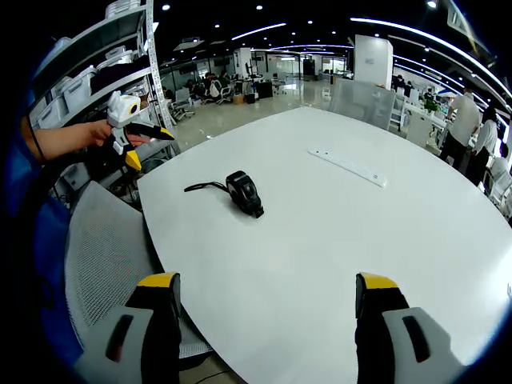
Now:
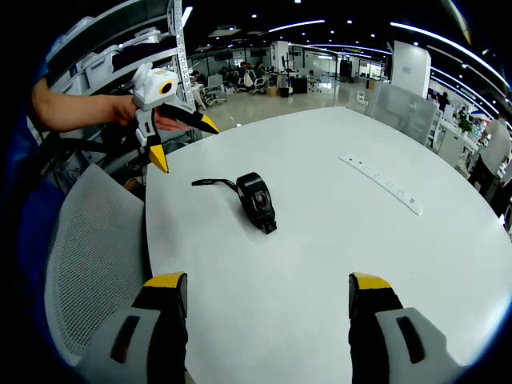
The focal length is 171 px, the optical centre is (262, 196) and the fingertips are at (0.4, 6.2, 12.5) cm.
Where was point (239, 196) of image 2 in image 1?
[229, 192]
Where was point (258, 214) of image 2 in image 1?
[248, 202]
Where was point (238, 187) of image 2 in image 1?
[229, 184]
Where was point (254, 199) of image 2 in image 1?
[244, 190]
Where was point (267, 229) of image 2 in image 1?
[256, 214]
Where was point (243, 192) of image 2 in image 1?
[234, 186]
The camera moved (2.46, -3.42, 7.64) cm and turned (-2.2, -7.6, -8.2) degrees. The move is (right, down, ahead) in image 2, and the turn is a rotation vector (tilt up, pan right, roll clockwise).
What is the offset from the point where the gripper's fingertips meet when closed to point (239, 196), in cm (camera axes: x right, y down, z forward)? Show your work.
In image 1: (229, 192)
Lens distortion: small
Without the rotation = (229, 192) rotated by (2.2, 7.6, 8.2) degrees = (253, 183)
Disparity in x = 253 - 239 = 14 px
Pixels from centre = 253 - 262 = -9 px
Depth = (focal length * move right - pixels from centre * move ahead) / disparity = (171 * 2.46 - (-9) * 7.64) / 14 = (420.66 - (-68.76)) / 14 = 489.42 / 14 = 35.0 cm
Right of the camera = (x - centre x) * depth / focal length = (239 - 262) * 35.0 / 171 = -4.7 cm
Down from the camera = (y - centre y) * depth / focal length = (196 - 196) * 35.0 / 171 = 0.0 cm
From the fingertips = (right, down, depth) - fingertips = (-4.7, 0.0, 35.0) - (0.4, 6.2, 12.5) = (-5.1, -6.2, 22.5) cm
Would the fingertips close on that exact spot? no
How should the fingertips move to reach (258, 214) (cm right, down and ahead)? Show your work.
In image 1: (248, 202)
Lens distortion: small
Without the rotation = (248, 202) rotated by (2.2, 7.6, 8.2) degrees = (270, 195)
Disparity in y = 195 - 214 = -19 px
Pixels from centre = 195 - 196 = -1 px
Depth = (focal length * move down - pixels from centre * move ahead) / disparity = (171 * (-3.42) - (-1) * 7.64) / (-19) = (-584.82 - (-7.64)) / (-19) = -577.18 / (-19) = 30.4 cm
Right of the camera = (x - centre x) * depth / focal length = (258 - 262) * 30.4 / 171 = -0.7 cm
Down from the camera = (y - centre y) * depth / focal length = (214 - 196) * 30.4 / 171 = 3.2 cm
From the fingertips = (right, down, depth) - fingertips = (-0.7, 3.2, 30.4) - (0.4, 6.2, 12.5) = (-1.1, -3.0, 17.9) cm
Would the fingertips close on that exact spot? no
